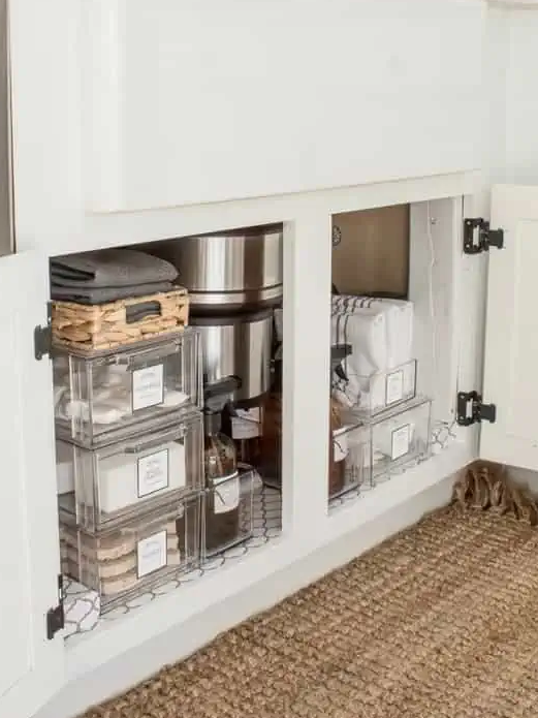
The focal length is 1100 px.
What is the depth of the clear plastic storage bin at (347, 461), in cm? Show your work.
Edge pixels: (348, 424), (348, 495)
Physical span ≈ 13.6 cm
Span in pixels = 495 - 424 = 71 px
Distance from the camera = focal length × physical span / span in pixels = 1100 × 13.6 / 71 = 210.7 cm
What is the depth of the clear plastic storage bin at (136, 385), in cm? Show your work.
Edge pixels: (54, 399), (202, 376)
Physical span ≈ 22.3 cm
Span in pixels = √((202 - 54)² + (399 - 376)²) = 150 px
Distance from the camera = focal length × physical span / span in pixels = 1100 × 22.3 / 150 = 163.5 cm
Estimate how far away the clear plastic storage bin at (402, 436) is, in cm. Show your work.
Edge pixels: (426, 398), (371, 485)
Physical span ≈ 20.9 cm
Span in pixels = √((426 - 371)² + (485 - 398)²) = 103 px
Distance from the camera = focal length × physical span / span in pixels = 1100 × 20.9 / 103 = 223.2 cm
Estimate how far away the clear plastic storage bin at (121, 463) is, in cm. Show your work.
Edge pixels: (57, 488), (203, 455)
Physical span ≈ 22.4 cm
Span in pixels = √((203 - 57)² + (488 - 455)²) = 150 px
Distance from the camera = focal length × physical span / span in pixels = 1100 × 22.4 / 150 = 164.3 cm
